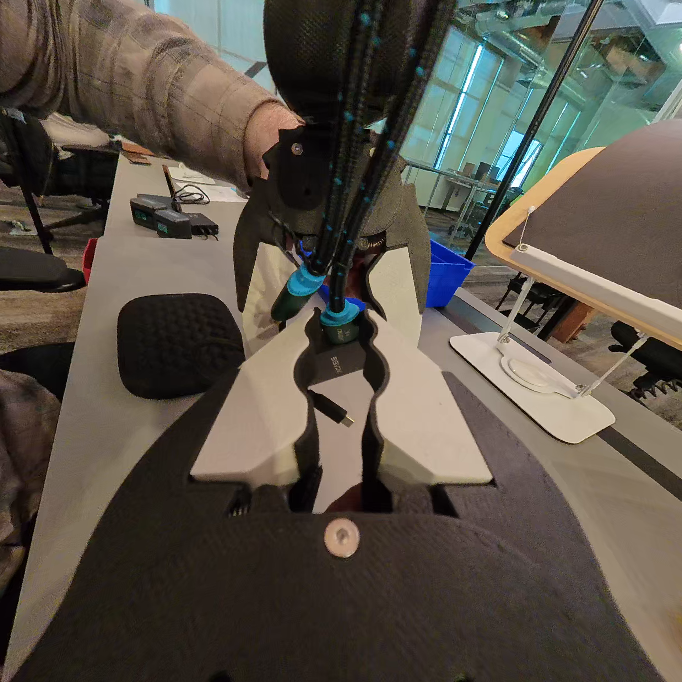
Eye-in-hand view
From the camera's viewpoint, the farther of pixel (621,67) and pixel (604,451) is pixel (621,67).
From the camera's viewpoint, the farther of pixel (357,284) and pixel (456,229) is pixel (456,229).
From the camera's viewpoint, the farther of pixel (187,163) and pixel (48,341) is pixel (48,341).
